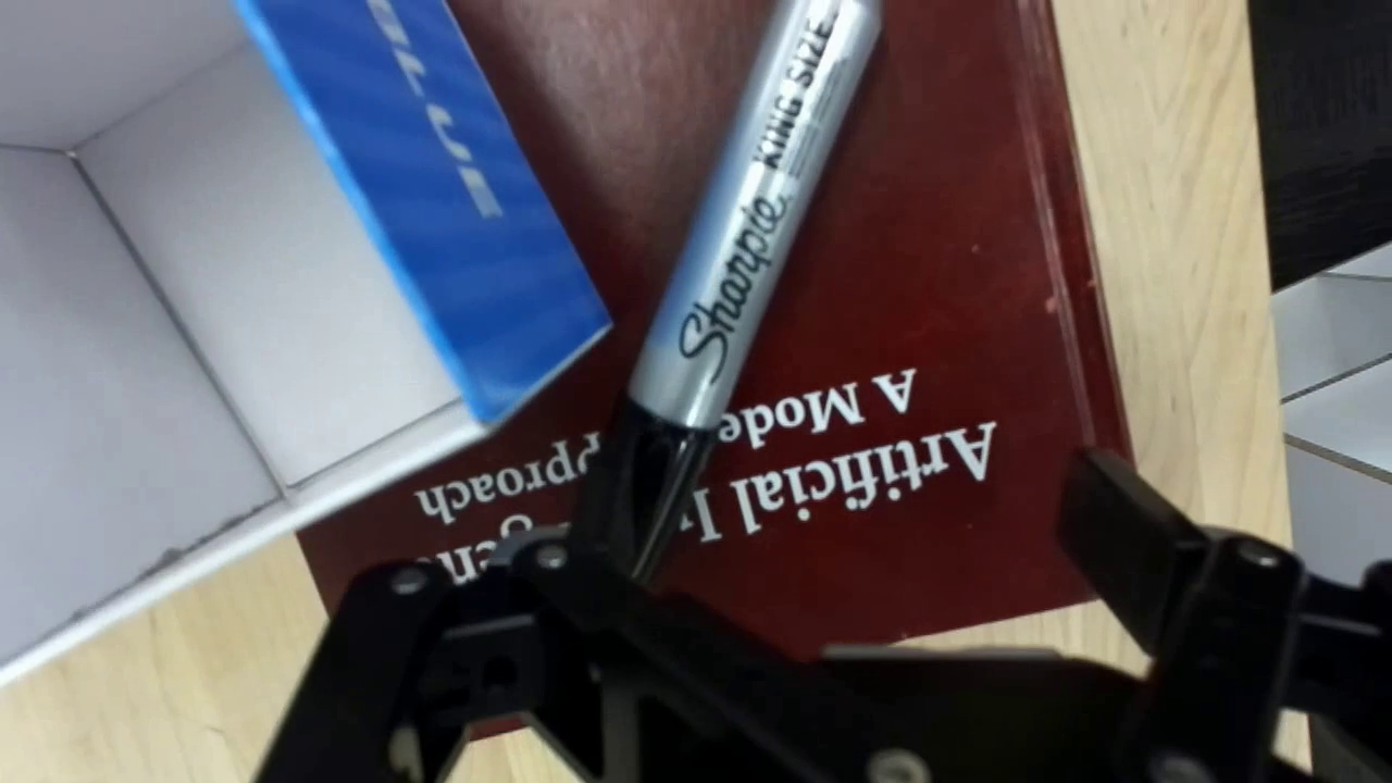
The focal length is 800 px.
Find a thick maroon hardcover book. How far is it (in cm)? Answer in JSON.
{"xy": [926, 395], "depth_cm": 17.8}
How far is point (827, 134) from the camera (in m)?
0.152
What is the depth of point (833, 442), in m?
0.181
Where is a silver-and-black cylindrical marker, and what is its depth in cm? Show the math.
Position in the image: (679, 344)
Edge pixels: (680, 257), (771, 294)
Apparent size = sqrt((771 - 680)^2 + (294 - 257)^2) = 98 px
True size ≈ 1.9 cm
Distance from the camera = focal length * true size / apparent size = 800 * 1.9 / 98 = 15.5 cm
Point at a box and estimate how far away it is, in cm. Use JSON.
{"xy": [297, 291], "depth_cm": 18.5}
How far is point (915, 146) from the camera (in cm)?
16.7
